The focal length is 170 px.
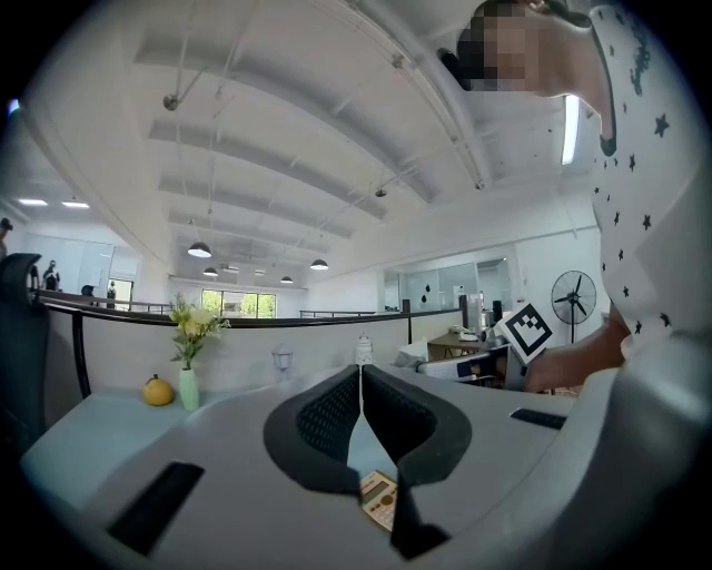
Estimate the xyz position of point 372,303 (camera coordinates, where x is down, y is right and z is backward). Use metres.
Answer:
(0.619, 0.442, -4.888)

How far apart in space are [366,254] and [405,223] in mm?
1507

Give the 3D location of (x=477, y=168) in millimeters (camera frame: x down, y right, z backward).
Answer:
(-2026, 2146, -2258)

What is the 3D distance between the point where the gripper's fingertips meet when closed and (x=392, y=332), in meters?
1.078

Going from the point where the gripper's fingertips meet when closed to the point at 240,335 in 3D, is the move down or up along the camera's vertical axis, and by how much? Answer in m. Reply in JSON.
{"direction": "down", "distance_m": 0.144}

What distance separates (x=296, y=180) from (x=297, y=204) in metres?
1.045

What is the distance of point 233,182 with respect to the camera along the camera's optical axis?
9.152 feet

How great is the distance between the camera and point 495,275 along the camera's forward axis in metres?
4.275

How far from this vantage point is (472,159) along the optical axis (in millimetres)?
2091

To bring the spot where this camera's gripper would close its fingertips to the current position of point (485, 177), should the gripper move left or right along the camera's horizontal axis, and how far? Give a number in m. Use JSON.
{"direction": "right", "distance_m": 2.442}

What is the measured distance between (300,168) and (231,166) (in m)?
1.369

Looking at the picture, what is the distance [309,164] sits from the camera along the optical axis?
108.19 inches

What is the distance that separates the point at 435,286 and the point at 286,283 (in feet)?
16.875

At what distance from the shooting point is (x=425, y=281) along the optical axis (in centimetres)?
532.8

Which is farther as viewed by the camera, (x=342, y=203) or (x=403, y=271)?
(x=403, y=271)

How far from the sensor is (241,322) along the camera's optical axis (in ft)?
1.795

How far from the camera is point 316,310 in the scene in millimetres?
6073

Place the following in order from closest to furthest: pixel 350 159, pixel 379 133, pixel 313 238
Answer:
1. pixel 379 133
2. pixel 350 159
3. pixel 313 238

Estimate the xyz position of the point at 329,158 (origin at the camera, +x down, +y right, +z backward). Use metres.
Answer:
(-2.261, -0.497, -2.636)

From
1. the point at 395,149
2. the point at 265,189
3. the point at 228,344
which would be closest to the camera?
the point at 228,344

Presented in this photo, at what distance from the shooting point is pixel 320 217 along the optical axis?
15.169 ft

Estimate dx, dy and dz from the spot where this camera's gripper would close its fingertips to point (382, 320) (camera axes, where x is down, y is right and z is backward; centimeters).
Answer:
(19.2, 15.5, -95.9)

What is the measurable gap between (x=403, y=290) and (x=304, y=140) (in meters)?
4.972

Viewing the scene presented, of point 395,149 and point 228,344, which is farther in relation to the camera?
point 395,149

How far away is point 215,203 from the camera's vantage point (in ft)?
10.129

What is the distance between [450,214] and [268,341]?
4.153m
